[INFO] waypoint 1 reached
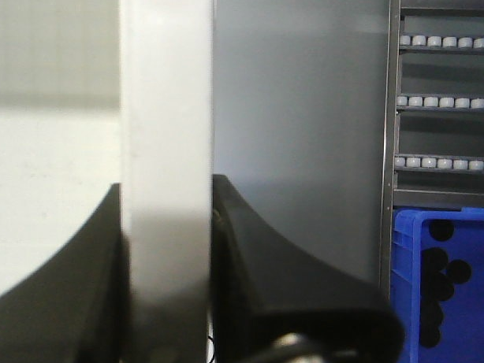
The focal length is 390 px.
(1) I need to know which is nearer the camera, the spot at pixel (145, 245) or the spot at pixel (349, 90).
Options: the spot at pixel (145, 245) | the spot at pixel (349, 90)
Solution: the spot at pixel (145, 245)
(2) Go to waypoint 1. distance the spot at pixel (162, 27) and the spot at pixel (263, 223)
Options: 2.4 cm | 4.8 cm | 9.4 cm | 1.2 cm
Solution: 4.8 cm
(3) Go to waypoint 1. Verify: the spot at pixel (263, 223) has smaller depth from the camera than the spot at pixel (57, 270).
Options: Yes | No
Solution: No
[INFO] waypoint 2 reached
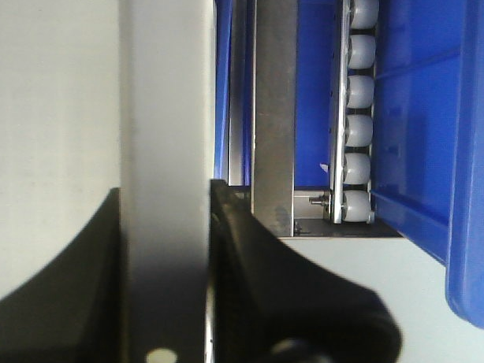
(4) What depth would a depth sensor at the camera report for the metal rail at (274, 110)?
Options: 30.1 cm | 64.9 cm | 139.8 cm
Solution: 30.1 cm
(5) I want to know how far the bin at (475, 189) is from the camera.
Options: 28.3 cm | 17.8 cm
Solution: 17.8 cm
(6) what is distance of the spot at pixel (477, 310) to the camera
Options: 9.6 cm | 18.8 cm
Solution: 18.8 cm
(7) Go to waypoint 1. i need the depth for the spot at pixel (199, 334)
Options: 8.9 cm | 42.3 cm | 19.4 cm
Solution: 8.9 cm
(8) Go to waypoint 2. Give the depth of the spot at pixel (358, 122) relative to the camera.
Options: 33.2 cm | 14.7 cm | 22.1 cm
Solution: 33.2 cm
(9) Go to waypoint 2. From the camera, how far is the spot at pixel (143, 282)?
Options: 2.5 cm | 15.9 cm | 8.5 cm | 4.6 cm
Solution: 8.5 cm
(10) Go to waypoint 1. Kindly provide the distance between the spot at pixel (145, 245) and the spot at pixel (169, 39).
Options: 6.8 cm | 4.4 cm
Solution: 4.4 cm
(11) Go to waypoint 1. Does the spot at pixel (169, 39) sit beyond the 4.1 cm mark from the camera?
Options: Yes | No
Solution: Yes
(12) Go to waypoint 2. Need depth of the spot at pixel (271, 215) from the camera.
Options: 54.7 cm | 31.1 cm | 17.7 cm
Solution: 31.1 cm
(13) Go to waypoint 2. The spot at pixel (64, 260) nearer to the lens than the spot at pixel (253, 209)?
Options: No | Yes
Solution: Yes
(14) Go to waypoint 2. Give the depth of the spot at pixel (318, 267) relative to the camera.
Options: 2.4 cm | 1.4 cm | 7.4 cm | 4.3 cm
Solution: 7.4 cm
